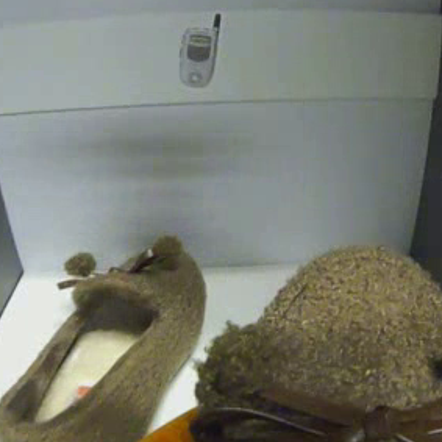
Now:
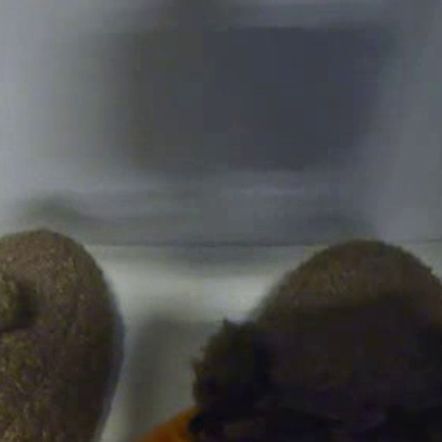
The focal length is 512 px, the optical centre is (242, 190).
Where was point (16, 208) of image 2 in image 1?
[143, 241]
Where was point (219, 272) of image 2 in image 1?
[251, 269]
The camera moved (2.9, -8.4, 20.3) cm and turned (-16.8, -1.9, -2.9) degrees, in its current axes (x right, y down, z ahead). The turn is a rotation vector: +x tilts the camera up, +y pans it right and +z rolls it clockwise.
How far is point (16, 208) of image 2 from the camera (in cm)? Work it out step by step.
Same point in image 1: (143, 241)
Lens distortion: too large to triangulate
Estimated depth ~ 19.9 cm
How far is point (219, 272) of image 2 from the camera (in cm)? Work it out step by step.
Same point in image 1: (251, 269)
Lens distortion: too large to triangulate
Estimated depth ~ 20.1 cm
